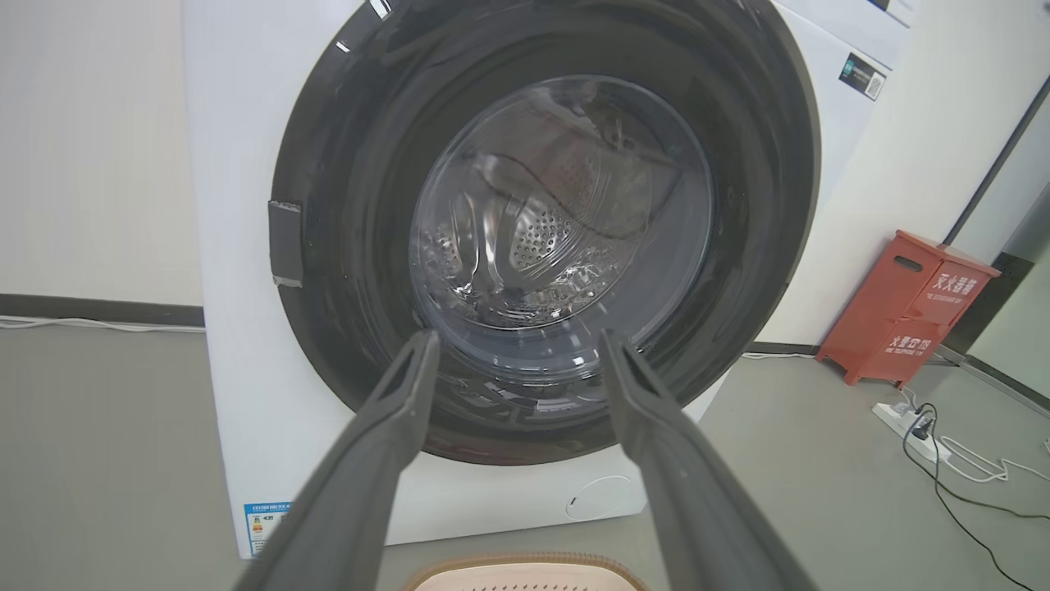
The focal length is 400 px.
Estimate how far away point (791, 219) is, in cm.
37.6
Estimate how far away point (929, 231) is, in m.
1.168
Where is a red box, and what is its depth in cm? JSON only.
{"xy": [906, 309], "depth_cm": 105.8}
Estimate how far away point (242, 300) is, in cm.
31.3
